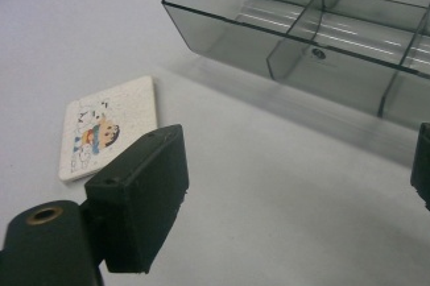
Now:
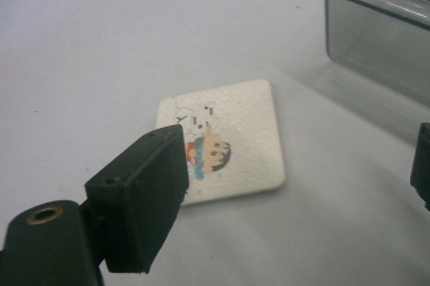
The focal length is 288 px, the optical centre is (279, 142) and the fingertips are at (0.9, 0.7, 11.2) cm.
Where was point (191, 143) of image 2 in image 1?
[90, 130]
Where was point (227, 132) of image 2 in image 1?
[117, 117]
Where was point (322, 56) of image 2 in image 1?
[189, 51]
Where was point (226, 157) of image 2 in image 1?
[115, 135]
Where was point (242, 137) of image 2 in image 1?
[128, 119]
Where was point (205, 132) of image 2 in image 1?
[101, 120]
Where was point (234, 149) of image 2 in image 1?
[122, 128]
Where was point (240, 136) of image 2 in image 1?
[127, 118]
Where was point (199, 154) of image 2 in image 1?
[96, 137]
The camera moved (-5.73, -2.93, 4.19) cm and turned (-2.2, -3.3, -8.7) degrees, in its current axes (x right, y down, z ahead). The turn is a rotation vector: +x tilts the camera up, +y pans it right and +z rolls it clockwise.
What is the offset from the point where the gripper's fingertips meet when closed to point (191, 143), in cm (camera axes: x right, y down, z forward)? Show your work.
Same point in image 1: (90, 130)
Lens distortion: small
Corrected for the turn = (90, 130) rotated by (2.2, 3.3, 8.7) degrees = (117, 93)
Disparity in x = 117 − 191 = -74 px
Pixels from centre = 117 − 279 = -162 px
Depth = (focal length × move right − pixels from centre × move ahead) ÷ disparity = (288 × (-5.73) − (-162) × 4.19) ÷ (-74) = (-1650.24 − (-678.78)) ÷ (-74) = -971.46 ÷ (-74) = 13.1 cm
Right of the camera = (x − centre x) × depth ÷ focal length = (191 − 279) × 13.1 ÷ 288 = -4.0 cm
Down from the camera = (y − centre y) × depth ÷ focal length = (143 − 142) × 13.1 ÷ 288 = 0.0 cm
Offset = (right, down, depth) − fingertips = (-4.0, 0.0, 13.1) − (0.9, 0.7, 11.2) = (-4.9, -0.7, 1.9) cm
Would the fingertips close on that exact spot? no
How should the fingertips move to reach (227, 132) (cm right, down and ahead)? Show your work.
Same point in image 1: (117, 117)
Lens distortion: small
Corrected for the turn = (117, 117) rotated by (2.2, 3.3, 8.7) degrees = (144, 84)
Disparity in x = 144 − 227 = -83 px
Pixels from centre = 144 − 279 = -135 px
Depth = (focal length × move right − pixels from centre × move ahead) ÷ disparity = (288 × (-5.73) − (-135) × 4.19) ÷ (-83) = (-1650.24 − (-565.65)) ÷ (-83) = -1084.59 ÷ (-83) = 13.1 cm
Right of the camera = (x − centre x) × depth ÷ focal length = (227 − 279) × 13.1 ÷ 288 = -2.4 cm
Down from the camera = (y − centre y) × depth ÷ focal length = (132 − 142) × 13.1 ÷ 288 = -0.5 cm
Offset = (right, down, depth) − fingertips = (-2.4, -0.5, 13.1) − (0.9, 0.7, 11.2) = (-3.3, -1.2, 1.9) cm
Would the fingertips close on that exact spot? no
